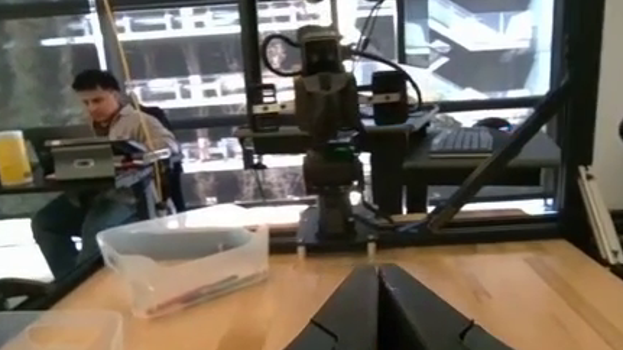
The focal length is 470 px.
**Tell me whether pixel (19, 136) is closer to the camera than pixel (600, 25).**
No.

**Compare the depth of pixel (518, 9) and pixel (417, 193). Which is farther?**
Pixel (518, 9).

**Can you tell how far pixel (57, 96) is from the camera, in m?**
3.27 m.

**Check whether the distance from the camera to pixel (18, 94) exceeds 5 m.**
No.

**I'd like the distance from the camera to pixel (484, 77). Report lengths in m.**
3.34 m.

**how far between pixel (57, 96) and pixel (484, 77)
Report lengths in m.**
2.96 m.

